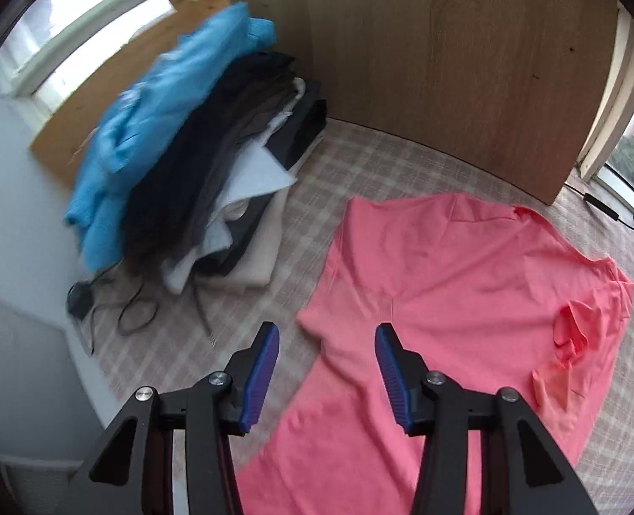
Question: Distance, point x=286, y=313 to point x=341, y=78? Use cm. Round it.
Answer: I'd say 32 cm.

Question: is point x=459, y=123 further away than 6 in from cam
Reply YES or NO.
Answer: YES

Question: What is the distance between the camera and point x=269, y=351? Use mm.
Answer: Point x=269, y=351 sits about 100 mm away.

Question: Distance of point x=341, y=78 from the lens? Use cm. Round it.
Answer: Around 30 cm.

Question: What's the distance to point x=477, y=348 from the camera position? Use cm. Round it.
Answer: 19 cm from the camera.

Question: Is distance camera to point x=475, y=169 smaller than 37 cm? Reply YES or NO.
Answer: YES

